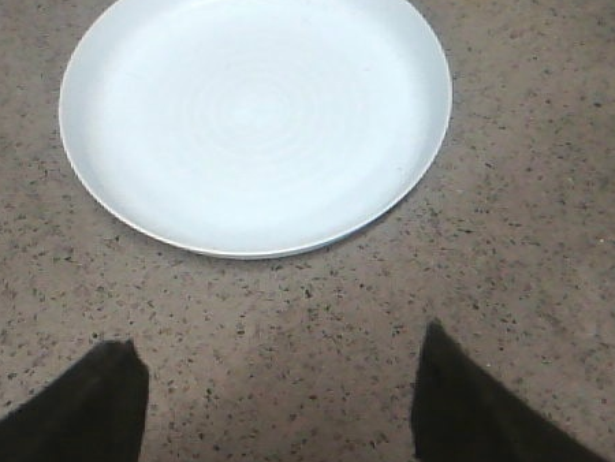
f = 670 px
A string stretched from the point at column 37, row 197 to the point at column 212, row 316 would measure 10.5cm.
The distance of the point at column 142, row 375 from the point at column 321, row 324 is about 16.2cm.
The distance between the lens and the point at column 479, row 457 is 9.4cm.
